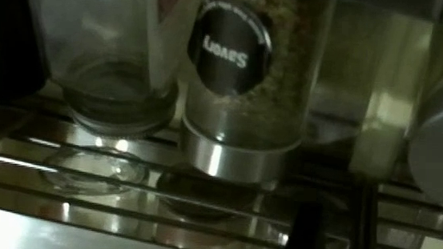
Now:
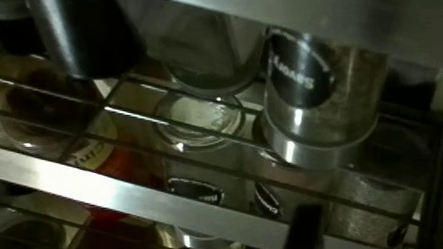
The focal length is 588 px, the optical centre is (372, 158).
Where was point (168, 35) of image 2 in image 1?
[80, 44]
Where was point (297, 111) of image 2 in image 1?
[225, 102]
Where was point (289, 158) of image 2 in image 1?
[212, 169]
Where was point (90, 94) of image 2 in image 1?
out of view
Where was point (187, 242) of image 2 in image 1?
out of view
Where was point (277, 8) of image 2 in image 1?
out of view
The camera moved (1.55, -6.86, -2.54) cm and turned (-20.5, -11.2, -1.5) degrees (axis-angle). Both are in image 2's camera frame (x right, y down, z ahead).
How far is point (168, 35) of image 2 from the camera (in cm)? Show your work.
Same point in image 1: (80, 44)
Lens distortion: small
With the camera's turn undone = (80, 44) rotated by (20.5, 11.2, 1.5) degrees = (188, -189)
Parallax in y = -189 − 35 = -224 px
Pixels from centre = -189 − 158 = -347 px
Depth = (focal length × move down − pixels from centre × move ahead) ÷ parallax = (588 × (-6.86) − (-347) × (-2.54)) ÷ (-224) = (-4033.68 − 881.38) ÷ (-224) = -4915.06 ÷ (-224) = 21.9 cm
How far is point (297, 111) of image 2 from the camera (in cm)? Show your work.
Same point in image 1: (225, 102)
Lens distortion: small
With the camera's turn undone = (225, 102) rotated by (20.5, 11.2, 1.5) degrees = (340, -126)
Parallax in y = -126 − 111 = -237 px
Pixels from centre = -126 − 158 = -284 px
Depth = (focal length × move down − pixels from centre × move ahead) ÷ parallax = (588 × (-6.86) − (-284) × (-2.54)) ÷ (-237) = (-4033.68 − 721.36) ÷ (-237) = -4755.04 ÷ (-237) = 20.1 cm
